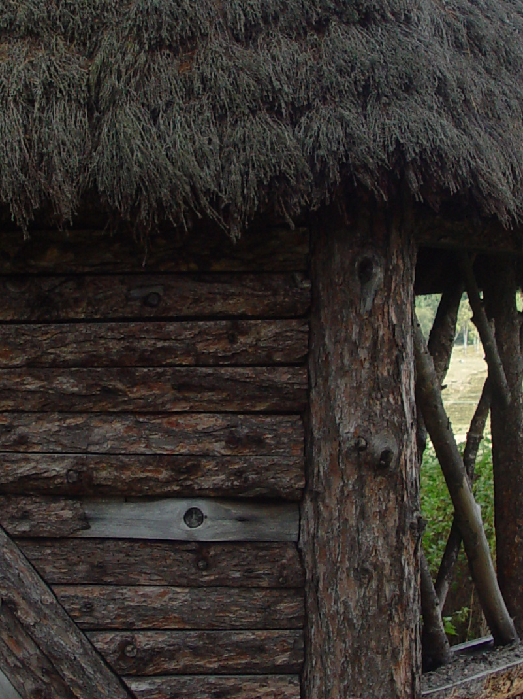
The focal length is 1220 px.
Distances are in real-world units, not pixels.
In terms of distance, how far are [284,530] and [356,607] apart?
278 mm

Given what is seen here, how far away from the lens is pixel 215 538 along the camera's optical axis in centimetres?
338

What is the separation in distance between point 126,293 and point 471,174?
975mm

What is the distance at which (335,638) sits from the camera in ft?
11.1

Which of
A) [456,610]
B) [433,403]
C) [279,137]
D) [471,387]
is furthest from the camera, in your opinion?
[471,387]

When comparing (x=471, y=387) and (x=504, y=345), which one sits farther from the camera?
(x=471, y=387)

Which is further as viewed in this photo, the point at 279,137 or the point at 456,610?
the point at 456,610

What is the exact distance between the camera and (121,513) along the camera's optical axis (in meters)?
3.35

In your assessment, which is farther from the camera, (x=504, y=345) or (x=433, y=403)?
(x=504, y=345)

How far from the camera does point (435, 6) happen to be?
140 inches

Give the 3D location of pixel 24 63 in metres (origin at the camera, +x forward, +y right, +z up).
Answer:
(3.12, -0.62, 0.75)

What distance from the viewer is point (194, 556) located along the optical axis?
337 centimetres

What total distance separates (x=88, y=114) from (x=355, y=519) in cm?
130

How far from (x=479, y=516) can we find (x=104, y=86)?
1912 millimetres

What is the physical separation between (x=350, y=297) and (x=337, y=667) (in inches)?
39.3

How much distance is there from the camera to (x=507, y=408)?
472cm

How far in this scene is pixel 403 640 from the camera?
3403mm

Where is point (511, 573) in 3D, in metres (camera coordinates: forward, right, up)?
(5.08, 1.01, -0.89)

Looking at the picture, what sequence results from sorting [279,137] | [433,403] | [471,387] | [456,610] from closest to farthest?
[279,137] → [433,403] → [456,610] → [471,387]

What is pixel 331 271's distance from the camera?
331cm

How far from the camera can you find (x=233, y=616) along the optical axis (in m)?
3.39

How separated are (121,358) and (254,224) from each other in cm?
52

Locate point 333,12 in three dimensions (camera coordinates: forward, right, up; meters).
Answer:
(3.25, 0.20, 0.91)
